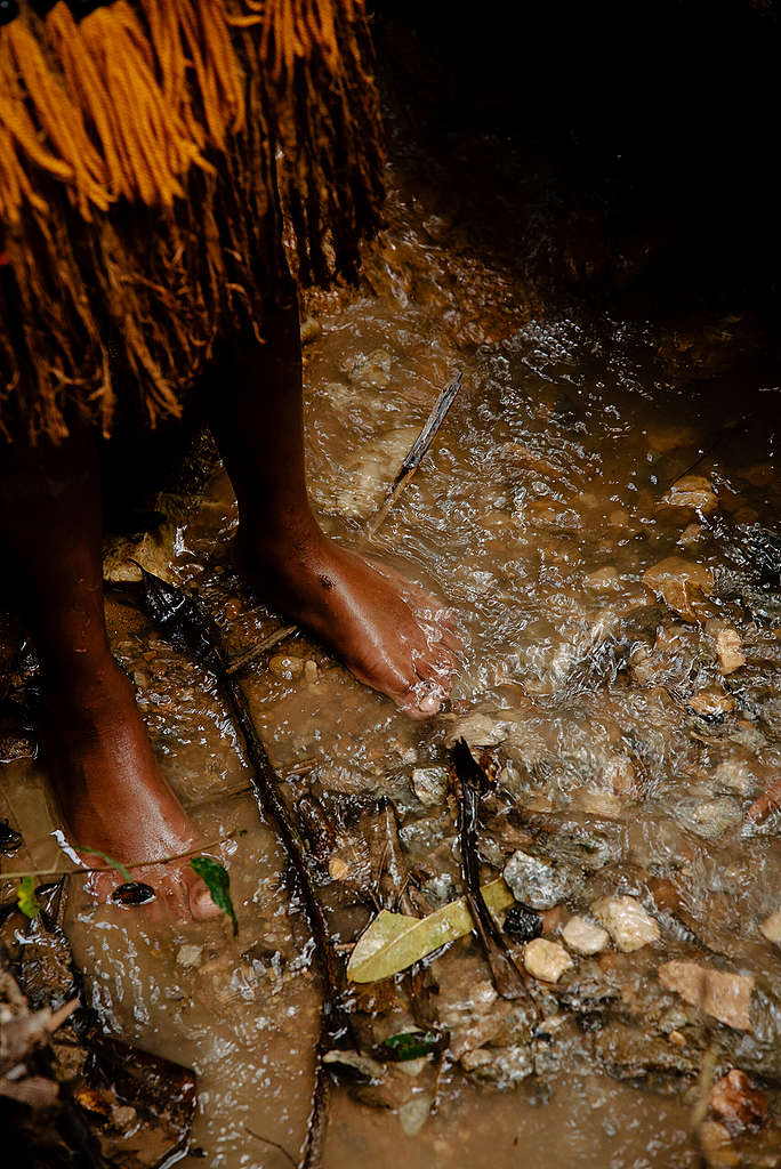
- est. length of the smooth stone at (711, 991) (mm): 82
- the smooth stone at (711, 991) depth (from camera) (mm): 1050
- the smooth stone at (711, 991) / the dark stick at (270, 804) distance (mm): 430
